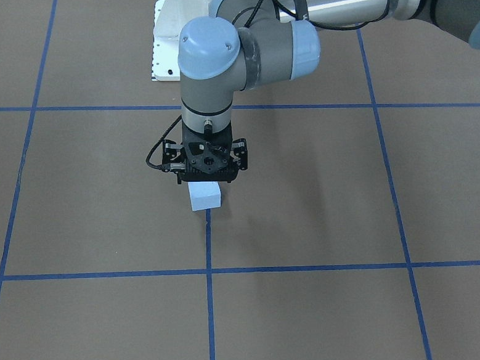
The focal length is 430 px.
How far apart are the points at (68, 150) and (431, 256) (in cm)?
79.8
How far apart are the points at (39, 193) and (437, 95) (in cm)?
95.1
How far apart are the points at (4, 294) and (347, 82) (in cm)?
88.8
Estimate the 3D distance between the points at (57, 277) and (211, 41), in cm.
54.4
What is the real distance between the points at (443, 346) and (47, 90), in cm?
100.7
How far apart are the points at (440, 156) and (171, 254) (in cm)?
64.1
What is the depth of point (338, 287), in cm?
83.4
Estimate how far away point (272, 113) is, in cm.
100.1
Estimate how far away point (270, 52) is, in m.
0.554
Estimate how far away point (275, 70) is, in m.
0.569
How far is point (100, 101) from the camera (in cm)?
99.1
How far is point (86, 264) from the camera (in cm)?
82.5
